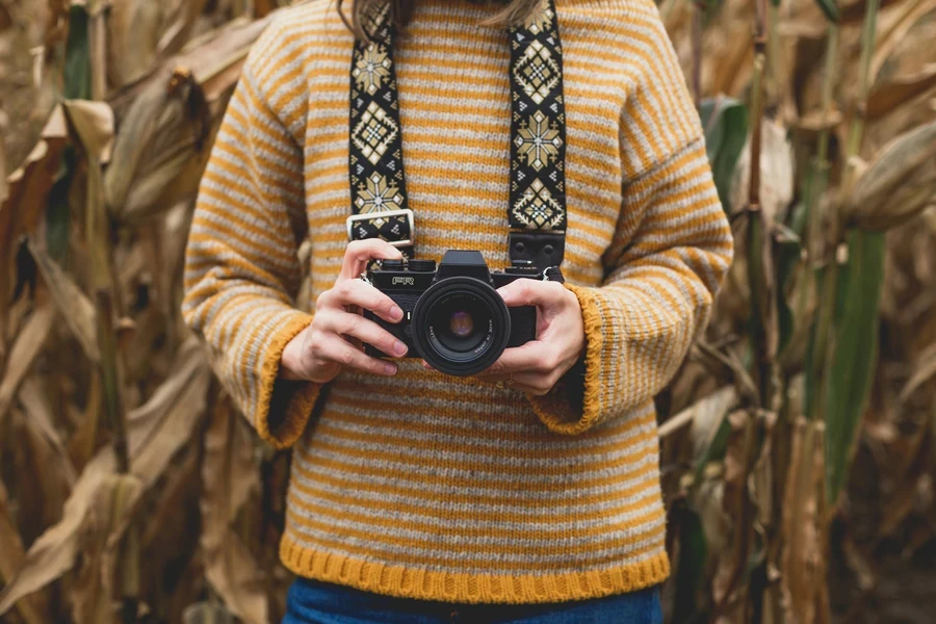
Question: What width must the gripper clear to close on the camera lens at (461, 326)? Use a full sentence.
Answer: A grasp on the camera lens at (461, 326) requires a jaw opening of about 0.067 m.

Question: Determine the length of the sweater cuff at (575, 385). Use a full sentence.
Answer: End to end, the sweater cuff at (575, 385) spans about 0.109 m.

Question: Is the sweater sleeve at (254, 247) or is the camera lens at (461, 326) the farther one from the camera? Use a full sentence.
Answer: Between the sweater sleeve at (254, 247) and the camera lens at (461, 326), the more distant from the lens is the sweater sleeve.

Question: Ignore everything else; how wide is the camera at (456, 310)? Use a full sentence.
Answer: The real width of the camera at (456, 310) is roughly 0.117 m.

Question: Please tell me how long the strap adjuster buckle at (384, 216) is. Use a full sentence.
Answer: The longest measurement of the strap adjuster buckle at (384, 216) is around 0.053 m.

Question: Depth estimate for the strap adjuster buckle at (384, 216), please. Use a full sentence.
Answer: The distance from the camera to the strap adjuster buckle at (384, 216) is 1.092 m.

